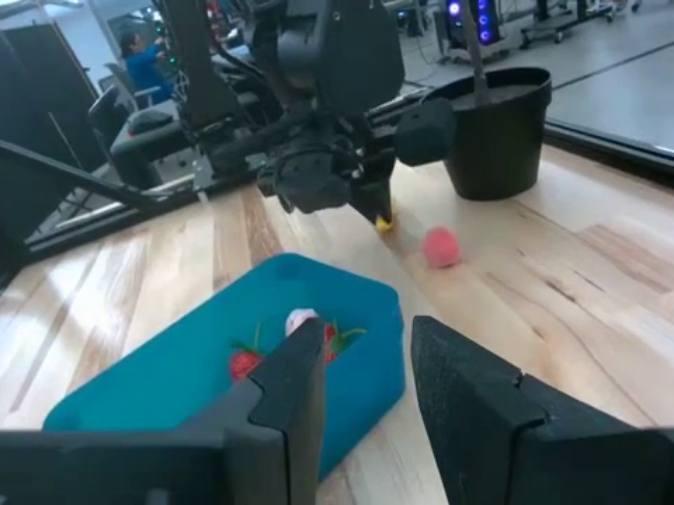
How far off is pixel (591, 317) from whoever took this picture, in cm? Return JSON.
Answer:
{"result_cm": 29.2}
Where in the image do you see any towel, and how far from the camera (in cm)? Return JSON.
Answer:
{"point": null, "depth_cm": null}
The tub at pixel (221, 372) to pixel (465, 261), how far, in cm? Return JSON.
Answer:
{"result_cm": 21.3}
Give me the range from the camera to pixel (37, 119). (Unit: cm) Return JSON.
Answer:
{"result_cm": 335.9}
